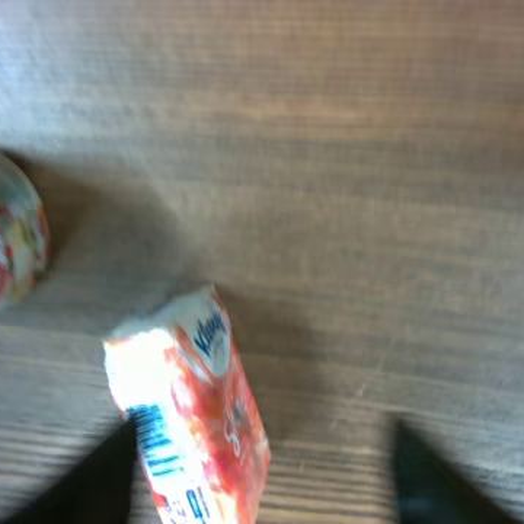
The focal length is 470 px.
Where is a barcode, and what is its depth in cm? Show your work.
Location: (160, 451)
Opposite edges: (141, 405), (169, 474)
Apparent size = √((169 - 141)² + (474 - 405)²) = 74 px
True size ≈ 2.1 cm
Distance from the camera = focal length × true size / apparent size = 470 × 2.1 / 74 = 13.3 cm
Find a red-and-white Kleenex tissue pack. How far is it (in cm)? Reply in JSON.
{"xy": [176, 379], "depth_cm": 12.7}
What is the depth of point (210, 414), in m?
0.13
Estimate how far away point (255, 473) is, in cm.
15.4
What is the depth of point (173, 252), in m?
0.18
